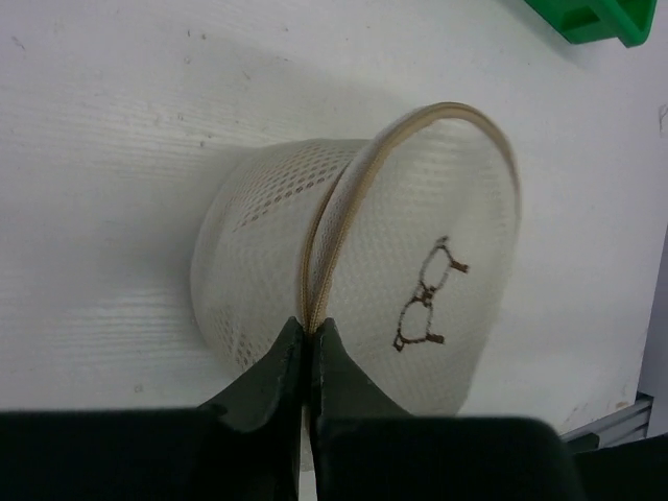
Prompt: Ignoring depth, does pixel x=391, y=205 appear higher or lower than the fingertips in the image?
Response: Higher.

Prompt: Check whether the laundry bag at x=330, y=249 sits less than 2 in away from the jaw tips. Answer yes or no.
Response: Yes.

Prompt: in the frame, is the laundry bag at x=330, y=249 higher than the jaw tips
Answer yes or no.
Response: Yes.

